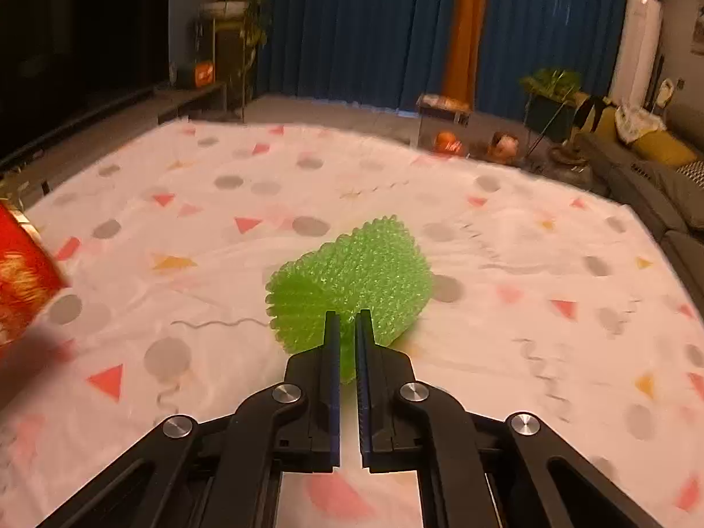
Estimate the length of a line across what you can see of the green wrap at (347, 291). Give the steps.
Physical size ≈ 5.6 cm
Edges: (311, 251), (393, 341)
Size in pixels = √((393 − 311)² + (341 − 251)²) = 122 px
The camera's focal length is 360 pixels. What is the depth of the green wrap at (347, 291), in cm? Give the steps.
Depth = focal length × physical size / size in pixels = 360 × 5.6 / 122 = 16.5 cm
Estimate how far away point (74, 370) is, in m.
0.164
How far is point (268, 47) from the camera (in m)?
2.890
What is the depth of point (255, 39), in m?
1.964
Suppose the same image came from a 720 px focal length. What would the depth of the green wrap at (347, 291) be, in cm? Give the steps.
Depth = focal length × physical size / size in pixels = 720 × 5.6 / 122 = 33.0 cm
